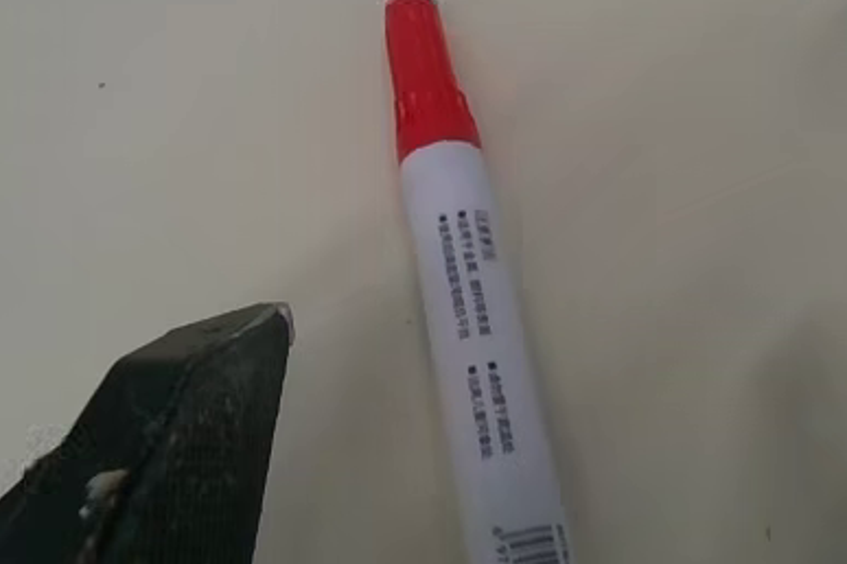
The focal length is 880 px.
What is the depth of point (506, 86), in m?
0.156
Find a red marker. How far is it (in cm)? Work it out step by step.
Location: (476, 359)
Edges: (441, 396), (533, 378)
Apparent span = √((533 - 441)² + (396 - 378)²) = 94 px
True span ≈ 1.3 cm
Distance = focal length × true span / apparent span = 880 × 1.3 / 94 = 12.2 cm
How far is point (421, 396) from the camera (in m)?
0.133
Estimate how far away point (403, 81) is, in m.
0.145
